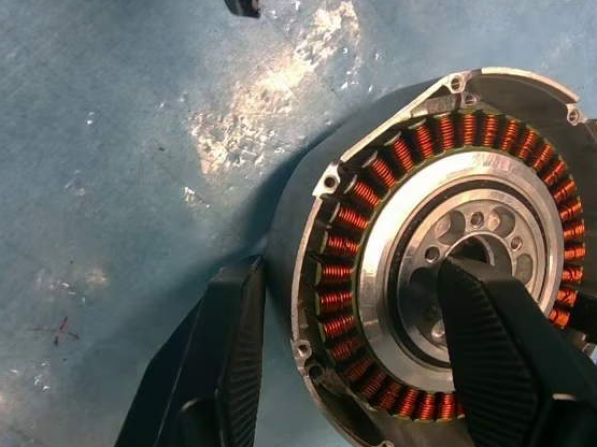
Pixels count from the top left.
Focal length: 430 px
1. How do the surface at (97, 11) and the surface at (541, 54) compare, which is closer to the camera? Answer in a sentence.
Out of the surface at (97, 11) and the surface at (541, 54), closest to the camera is the surface at (97, 11).
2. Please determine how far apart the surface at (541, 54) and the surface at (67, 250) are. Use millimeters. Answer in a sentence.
The distance separating the surface at (541, 54) and the surface at (67, 250) is roughly 152 mm.
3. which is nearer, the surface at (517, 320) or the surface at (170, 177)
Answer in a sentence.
Comparing how far the surface at (517, 320) and the surface at (170, 177) are from the camera, the nearer is the surface at (517, 320).
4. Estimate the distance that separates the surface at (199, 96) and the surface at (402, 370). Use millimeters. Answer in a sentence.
Between the surface at (199, 96) and the surface at (402, 370), the distance is 82 mm.
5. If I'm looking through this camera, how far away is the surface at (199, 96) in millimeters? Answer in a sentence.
From where the picture was taken, the surface at (199, 96) is about 102 mm away.
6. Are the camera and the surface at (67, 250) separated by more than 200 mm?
No.
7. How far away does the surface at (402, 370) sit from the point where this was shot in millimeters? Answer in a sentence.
The distance from the camera to the surface at (402, 370) is 103 mm.
